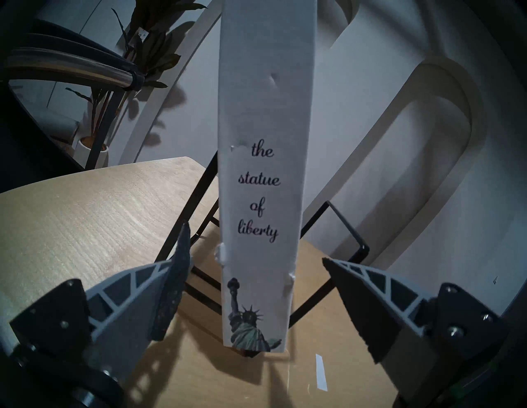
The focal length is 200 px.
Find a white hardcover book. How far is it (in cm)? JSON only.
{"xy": [268, 37], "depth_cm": 6.9}
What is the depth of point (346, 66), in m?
1.083
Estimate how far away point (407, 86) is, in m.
1.234
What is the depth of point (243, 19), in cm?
6.7
